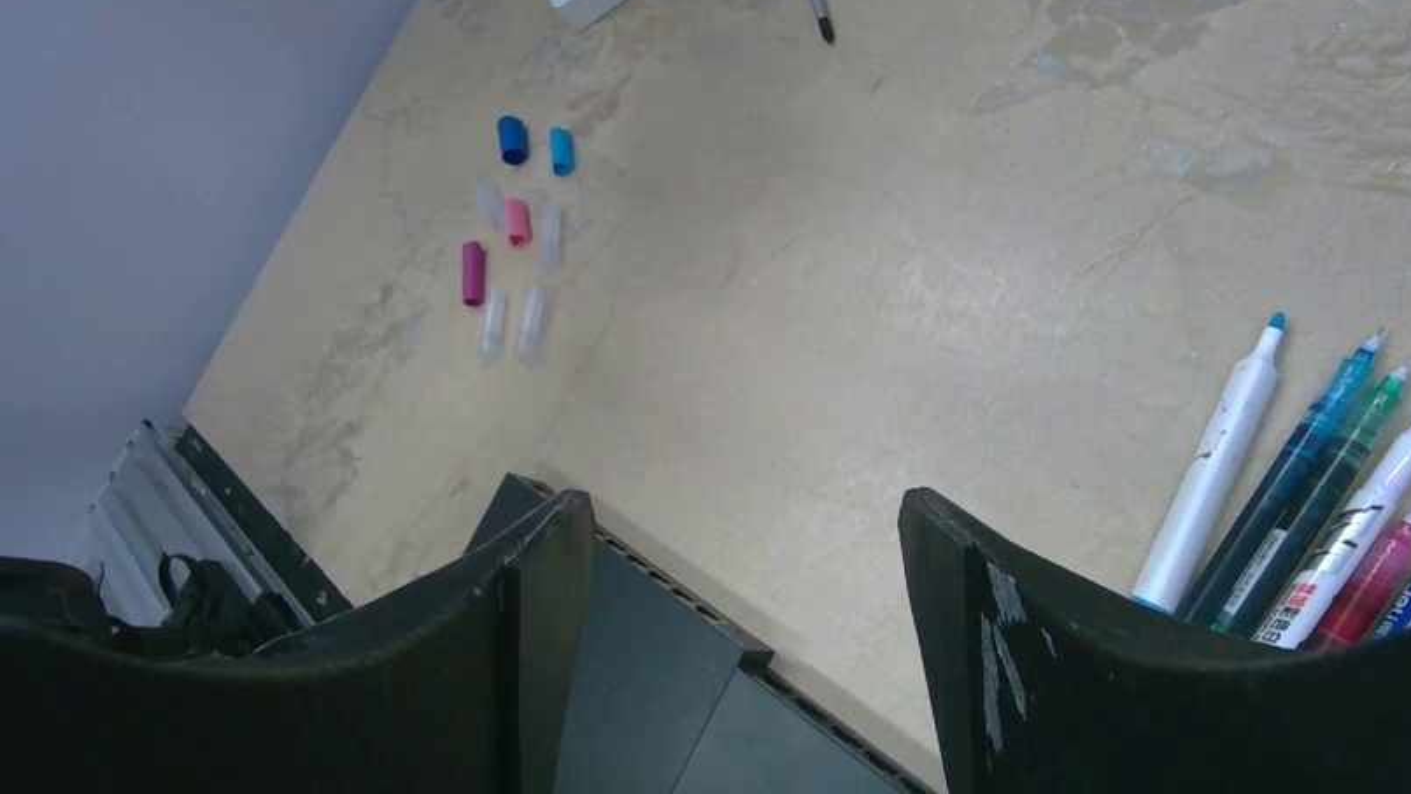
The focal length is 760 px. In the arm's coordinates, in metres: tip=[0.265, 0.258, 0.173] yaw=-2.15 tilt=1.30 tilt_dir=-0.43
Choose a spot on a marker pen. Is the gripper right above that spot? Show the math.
Marker pen: at (1313, 588)
Spot straight below the gripper: (967, 622)
Gap right in the image ≈ 0.104 m
Gap up in the image ≈ 0.000 m
Image right, in the arm's axes = (cos(yaw), sin(yaw)) = (cos(-2.15), sin(-2.15)) = (-0.547, -0.837)
Image up, in the arm's axes = (-sin(yaw), cos(yaw)) = (0.837, -0.547)
Move = gap right × image right + gap up × image up = 0.104 × (-0.547, -0.837) + 0.000 × (0.837, -0.547) = (-0.057, -0.087) m
Target = tip + move = (0.265, 0.258) + (-0.057, -0.087) = (0.208, 0.171) m
Length of the move = √((-0.057)² + (-0.087)²) = 0.104 m
Lined up (within 0.02 m)? 0.104 ≥ 0.02, so no
